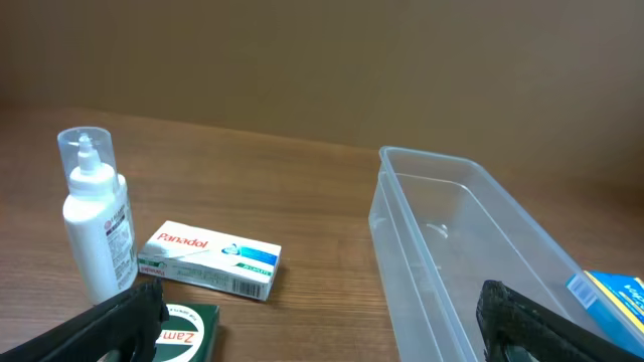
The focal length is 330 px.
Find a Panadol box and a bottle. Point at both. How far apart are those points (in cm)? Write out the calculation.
Panadol box: pixel (222, 261), depth ~ 28.8 cm
Bottle: pixel (97, 214), depth ~ 22.2 cm
Difference across the image ~ 8.2 cm
Depth difference = 28.8 - 22.2 = 6.6 cm
Total distance = sqrt(difference across the image**2 + depth difference**2) = sqrt(8.2**2 + 6.6**2) = 10.5 cm
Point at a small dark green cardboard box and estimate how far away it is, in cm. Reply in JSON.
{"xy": [188, 333], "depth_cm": 22.7}
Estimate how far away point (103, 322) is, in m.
0.070
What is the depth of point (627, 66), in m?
0.594
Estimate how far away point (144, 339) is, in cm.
8.6
